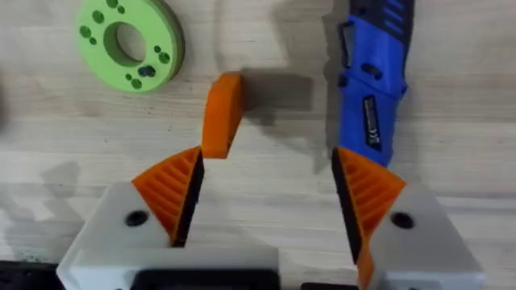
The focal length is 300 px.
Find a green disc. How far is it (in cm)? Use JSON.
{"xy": [137, 76], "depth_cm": 26.5}
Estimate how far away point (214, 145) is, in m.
0.216
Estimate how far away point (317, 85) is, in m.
0.274
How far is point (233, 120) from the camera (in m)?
0.237
